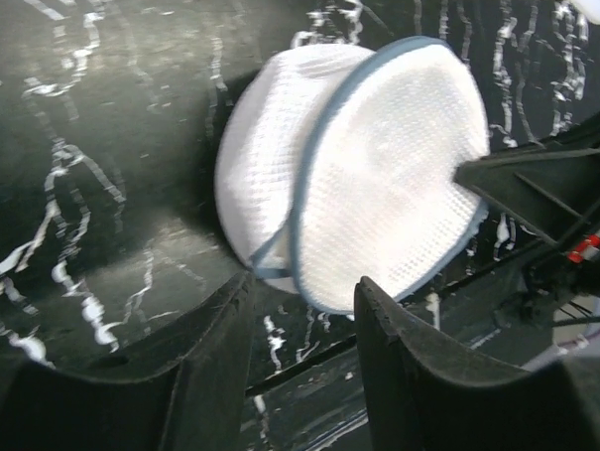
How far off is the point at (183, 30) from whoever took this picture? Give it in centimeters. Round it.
23 cm
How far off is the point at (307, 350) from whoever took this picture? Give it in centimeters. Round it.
31 cm
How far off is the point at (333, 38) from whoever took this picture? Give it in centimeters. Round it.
27 cm
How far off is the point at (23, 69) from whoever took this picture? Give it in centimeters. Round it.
20 cm
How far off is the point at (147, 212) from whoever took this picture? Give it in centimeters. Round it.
24 cm
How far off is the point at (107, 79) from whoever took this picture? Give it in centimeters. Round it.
22 cm
